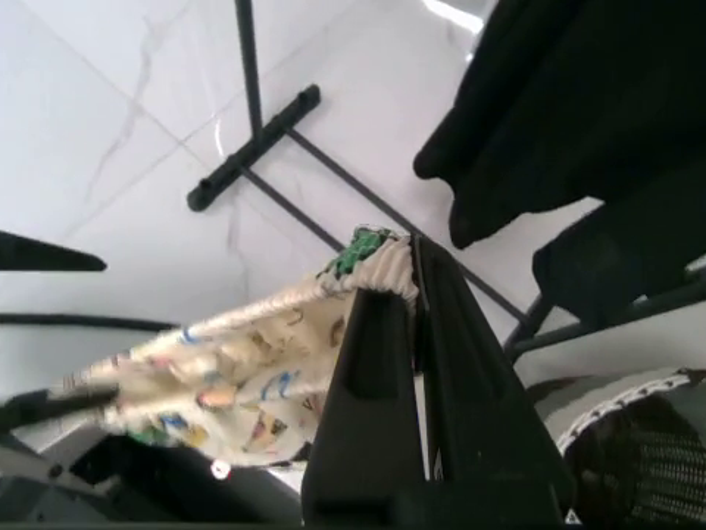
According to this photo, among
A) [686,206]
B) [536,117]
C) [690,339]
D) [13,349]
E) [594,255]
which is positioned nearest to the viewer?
[686,206]

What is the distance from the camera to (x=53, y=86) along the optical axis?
1036 mm

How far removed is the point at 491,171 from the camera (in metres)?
0.529

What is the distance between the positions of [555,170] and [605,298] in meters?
0.128

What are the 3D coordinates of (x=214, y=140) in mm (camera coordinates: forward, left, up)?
(1056, 305, 274)

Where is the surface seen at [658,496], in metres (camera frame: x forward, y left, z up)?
(0.885, -0.586, -0.445)

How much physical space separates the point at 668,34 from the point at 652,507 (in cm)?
94.2

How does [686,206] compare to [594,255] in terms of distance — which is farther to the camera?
[594,255]

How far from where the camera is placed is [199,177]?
1.030 m

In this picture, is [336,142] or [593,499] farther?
[336,142]

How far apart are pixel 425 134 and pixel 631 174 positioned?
0.861 m

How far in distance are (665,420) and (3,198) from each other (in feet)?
4.442

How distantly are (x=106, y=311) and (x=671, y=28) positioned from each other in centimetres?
95.1

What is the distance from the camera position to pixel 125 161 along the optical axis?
1014mm

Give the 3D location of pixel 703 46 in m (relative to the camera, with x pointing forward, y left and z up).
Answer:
(0.247, -0.189, 0.118)

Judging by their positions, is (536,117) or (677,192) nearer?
(677,192)

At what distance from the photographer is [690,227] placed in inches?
10.19

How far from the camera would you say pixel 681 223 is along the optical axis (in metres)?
0.260

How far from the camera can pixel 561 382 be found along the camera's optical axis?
3.000ft

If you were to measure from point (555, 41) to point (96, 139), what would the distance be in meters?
0.944

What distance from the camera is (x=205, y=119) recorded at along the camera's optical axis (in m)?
1.067

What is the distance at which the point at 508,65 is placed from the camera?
19.12 inches

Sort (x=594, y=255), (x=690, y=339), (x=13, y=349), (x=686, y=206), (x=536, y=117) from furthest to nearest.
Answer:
(x=690, y=339)
(x=13, y=349)
(x=536, y=117)
(x=594, y=255)
(x=686, y=206)
